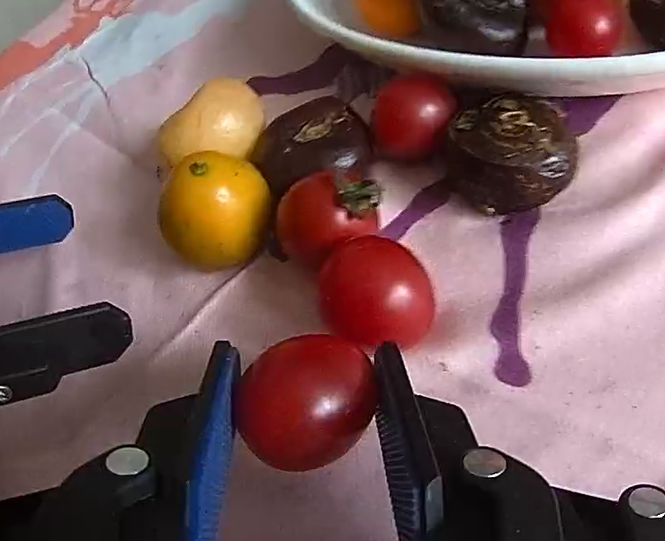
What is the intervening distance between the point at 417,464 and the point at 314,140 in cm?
12.2

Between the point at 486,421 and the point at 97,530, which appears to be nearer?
the point at 97,530

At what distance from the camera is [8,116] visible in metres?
0.301

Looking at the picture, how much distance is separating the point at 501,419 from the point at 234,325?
0.084 metres

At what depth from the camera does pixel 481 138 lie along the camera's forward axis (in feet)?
0.504

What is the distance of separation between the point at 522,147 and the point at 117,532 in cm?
13.6

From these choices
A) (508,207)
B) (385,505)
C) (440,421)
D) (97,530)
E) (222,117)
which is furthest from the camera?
(222,117)

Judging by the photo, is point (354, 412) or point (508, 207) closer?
point (354, 412)

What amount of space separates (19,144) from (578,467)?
31.0cm

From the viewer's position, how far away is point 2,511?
0.228 ft

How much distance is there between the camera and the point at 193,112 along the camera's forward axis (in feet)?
0.616

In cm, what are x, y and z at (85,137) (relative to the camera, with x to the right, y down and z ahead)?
(-12.9, -6.7, 26.2)

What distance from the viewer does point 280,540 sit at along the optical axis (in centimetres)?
12.5

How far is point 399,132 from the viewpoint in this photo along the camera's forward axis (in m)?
0.171

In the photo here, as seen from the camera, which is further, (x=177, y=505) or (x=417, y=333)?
(x=417, y=333)

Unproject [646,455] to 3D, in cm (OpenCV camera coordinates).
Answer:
(7.3, 4.5, 11.0)

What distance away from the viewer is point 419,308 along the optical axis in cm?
13.5

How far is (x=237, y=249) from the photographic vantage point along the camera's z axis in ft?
0.555

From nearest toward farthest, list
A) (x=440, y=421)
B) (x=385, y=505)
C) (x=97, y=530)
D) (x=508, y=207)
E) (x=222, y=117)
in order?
(x=97, y=530), (x=440, y=421), (x=385, y=505), (x=508, y=207), (x=222, y=117)

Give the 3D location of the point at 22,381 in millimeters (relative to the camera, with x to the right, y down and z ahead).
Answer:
(-73, 28, 115)

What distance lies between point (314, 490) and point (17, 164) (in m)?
0.243

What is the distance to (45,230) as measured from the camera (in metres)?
0.183

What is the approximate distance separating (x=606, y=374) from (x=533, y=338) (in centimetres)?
2.2
